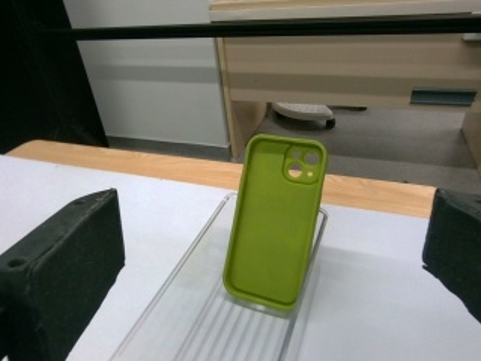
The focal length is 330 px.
**how wide the lime-green soft plastic phone case is?
A: 1.8 inches
B: 2.9 inches**
B

